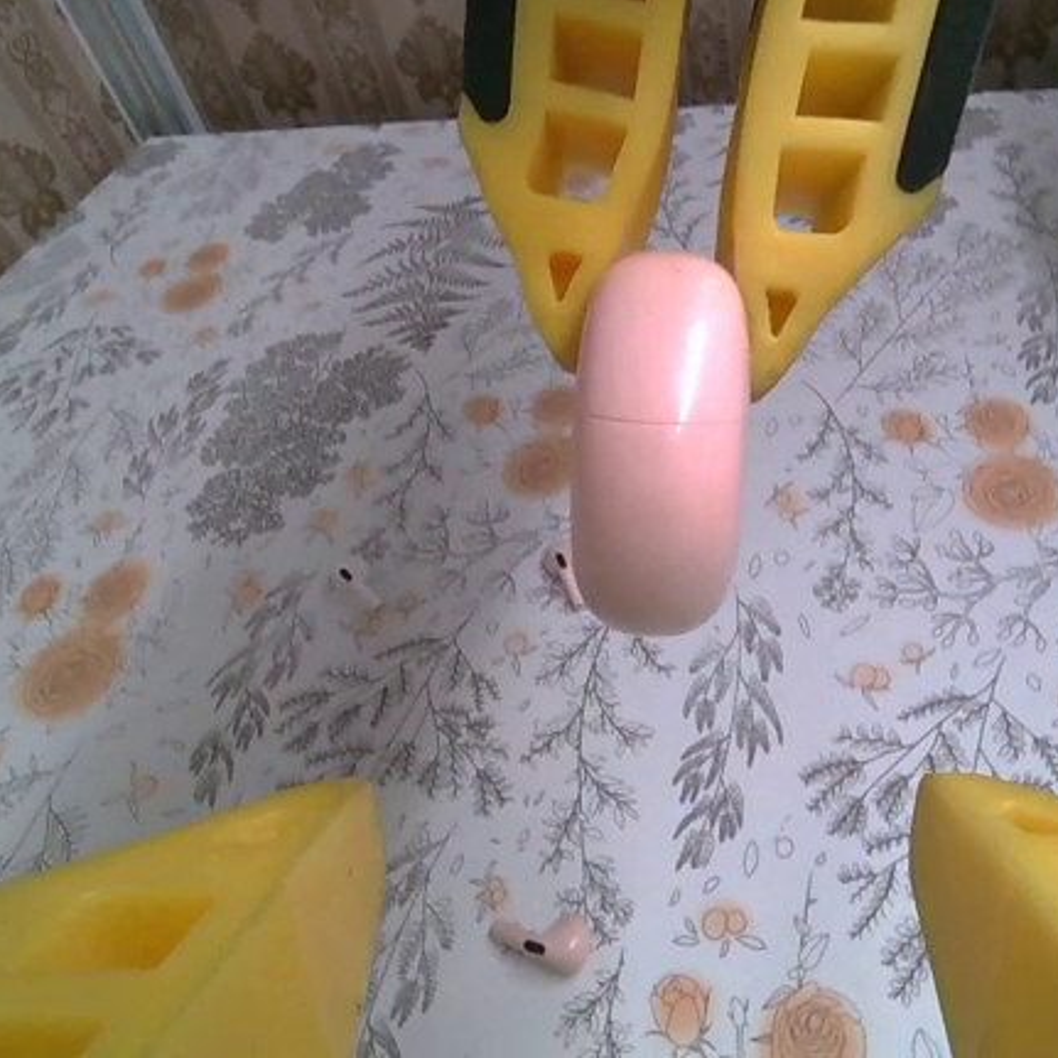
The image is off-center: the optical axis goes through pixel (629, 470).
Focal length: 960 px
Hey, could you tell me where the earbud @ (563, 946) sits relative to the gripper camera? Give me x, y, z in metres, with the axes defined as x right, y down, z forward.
-0.020, 0.145, 0.289
